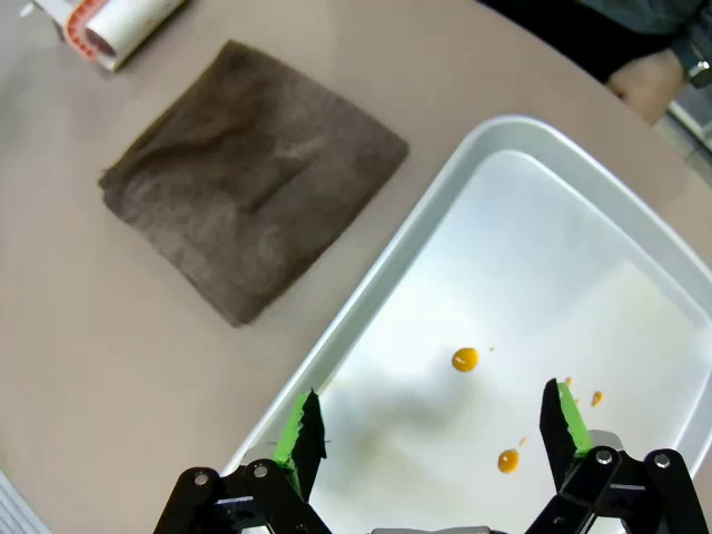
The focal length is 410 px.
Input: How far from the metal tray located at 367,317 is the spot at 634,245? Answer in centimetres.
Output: That's roughly 20.5 centimetres.
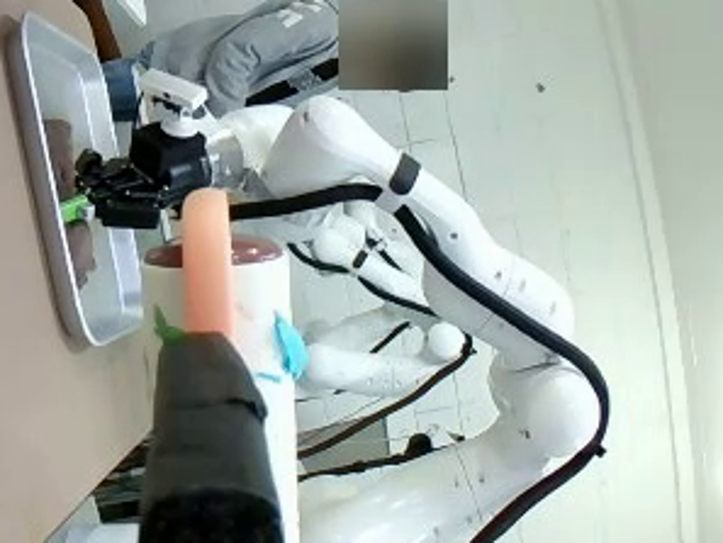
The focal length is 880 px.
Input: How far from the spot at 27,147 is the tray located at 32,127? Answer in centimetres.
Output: That's roughly 2.1 centimetres.
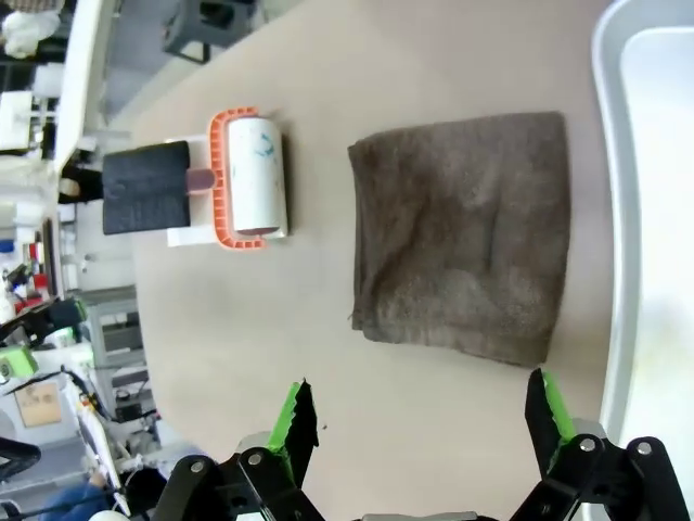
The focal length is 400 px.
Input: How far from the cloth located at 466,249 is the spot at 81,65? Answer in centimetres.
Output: That's roughly 156.7 centimetres.
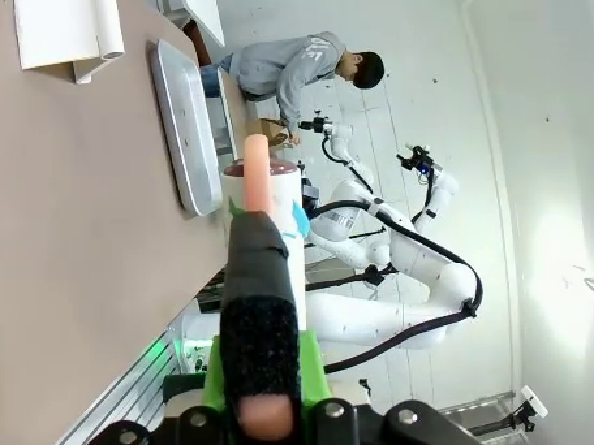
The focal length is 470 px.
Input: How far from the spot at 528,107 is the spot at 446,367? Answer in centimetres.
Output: That's roughly 252.4 centimetres.
